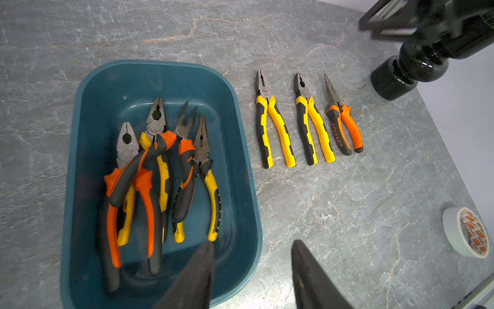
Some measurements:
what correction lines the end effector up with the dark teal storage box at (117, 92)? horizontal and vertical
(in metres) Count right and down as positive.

-0.164, -0.053

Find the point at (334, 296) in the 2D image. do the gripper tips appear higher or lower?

higher

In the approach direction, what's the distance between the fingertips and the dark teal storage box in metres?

0.162

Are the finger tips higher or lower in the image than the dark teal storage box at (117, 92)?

lower

